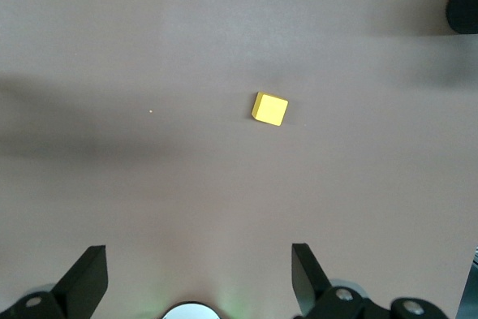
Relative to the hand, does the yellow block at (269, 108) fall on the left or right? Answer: right
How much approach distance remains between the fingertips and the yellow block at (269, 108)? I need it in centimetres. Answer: 42.4 centimetres
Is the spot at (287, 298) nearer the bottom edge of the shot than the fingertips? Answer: yes
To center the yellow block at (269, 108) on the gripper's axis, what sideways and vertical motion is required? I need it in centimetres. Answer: 10.6 centimetres right / 6.2 centimetres up
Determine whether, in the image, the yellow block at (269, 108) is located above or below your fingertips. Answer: above
